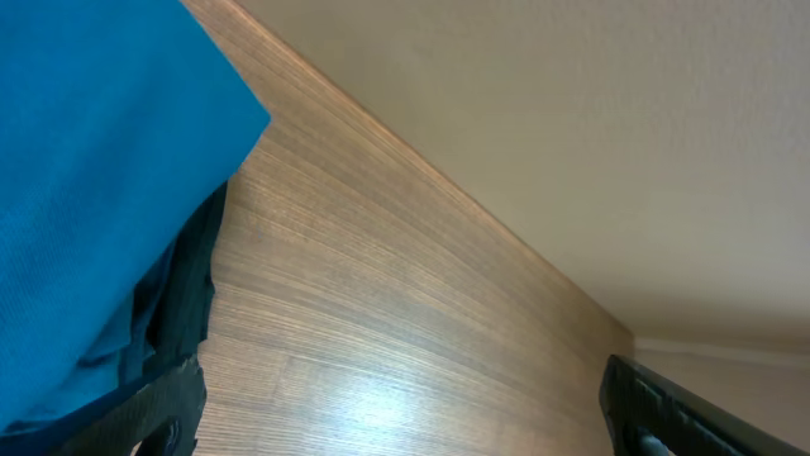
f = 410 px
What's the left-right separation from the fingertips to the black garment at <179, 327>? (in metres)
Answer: left: 0.146
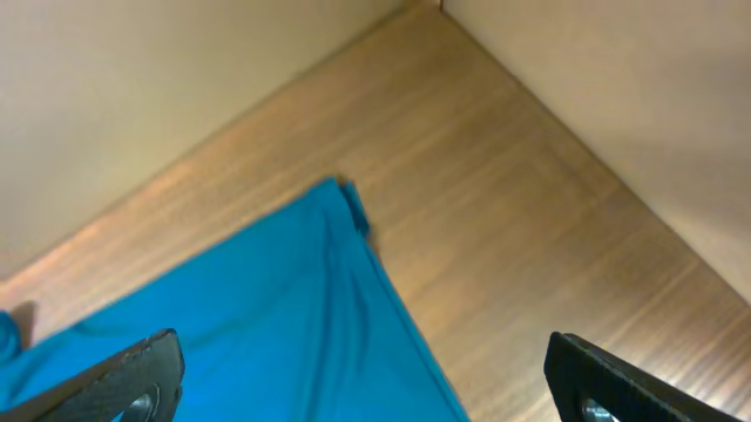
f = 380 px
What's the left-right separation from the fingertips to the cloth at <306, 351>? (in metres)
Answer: left: 0.078
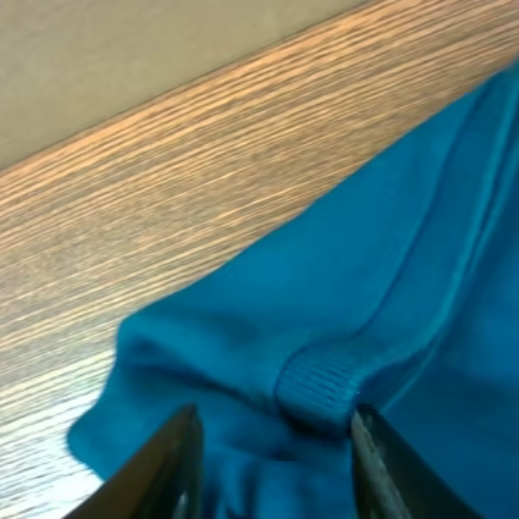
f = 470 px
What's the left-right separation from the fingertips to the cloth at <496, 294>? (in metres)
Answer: right: 0.061
